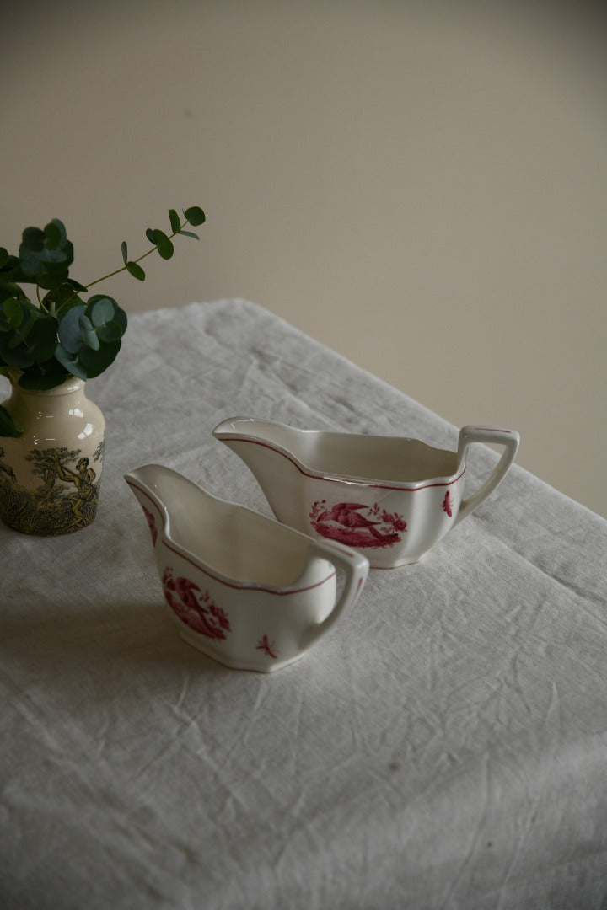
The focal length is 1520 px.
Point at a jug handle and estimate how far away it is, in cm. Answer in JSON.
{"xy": [351, 582], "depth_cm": 80.3}
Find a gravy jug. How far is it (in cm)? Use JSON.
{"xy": [363, 482], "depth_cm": 90.8}
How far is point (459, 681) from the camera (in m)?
0.846
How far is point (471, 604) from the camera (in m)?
0.912
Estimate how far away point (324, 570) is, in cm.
82.0
